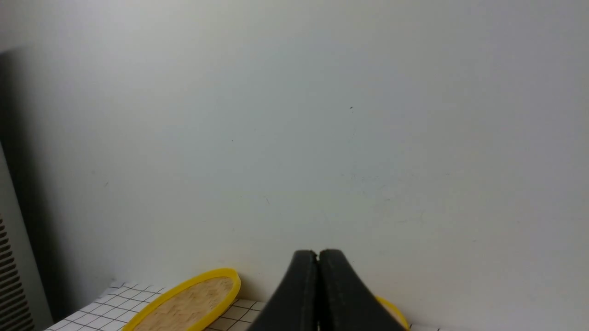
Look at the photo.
<question>Find the real distance, not the image one, between the point at <419, 173> and the point at <388, 279>.</question>
<answer>0.210 metres</answer>
<question>Less than 2.7 metres between the lens and the point at <86, 275>?</question>
<answer>Yes</answer>
<question>distance from camera to the point at <535, 84>?</question>
<answer>0.532 metres</answer>
